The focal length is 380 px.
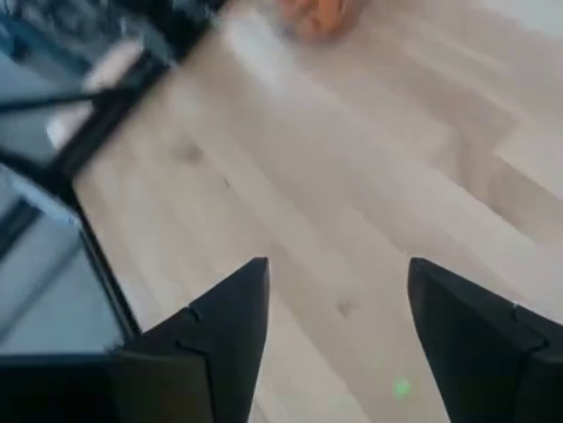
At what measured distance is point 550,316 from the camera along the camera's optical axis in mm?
320

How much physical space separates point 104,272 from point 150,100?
30.5cm

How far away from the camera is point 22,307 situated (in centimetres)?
68.3

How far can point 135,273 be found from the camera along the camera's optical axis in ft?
1.917

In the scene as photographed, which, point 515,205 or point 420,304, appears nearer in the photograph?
point 420,304

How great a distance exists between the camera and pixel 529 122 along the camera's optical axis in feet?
1.226

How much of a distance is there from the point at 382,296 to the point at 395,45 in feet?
1.043

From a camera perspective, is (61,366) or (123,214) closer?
(61,366)

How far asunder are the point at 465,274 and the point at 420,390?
12.0 cm

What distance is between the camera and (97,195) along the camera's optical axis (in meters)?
0.684

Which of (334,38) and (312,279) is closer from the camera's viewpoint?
(312,279)

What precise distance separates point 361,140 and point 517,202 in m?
0.188

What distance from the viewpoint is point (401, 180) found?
0.424 metres

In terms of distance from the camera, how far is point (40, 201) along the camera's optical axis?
66.5cm

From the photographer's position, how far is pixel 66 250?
669mm

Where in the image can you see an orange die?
(317, 14)

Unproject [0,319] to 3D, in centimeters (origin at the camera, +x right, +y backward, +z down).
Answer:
(-49.2, -70.1, 18.9)

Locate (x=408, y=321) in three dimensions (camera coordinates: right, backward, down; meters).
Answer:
(0.130, -0.377, 0.111)
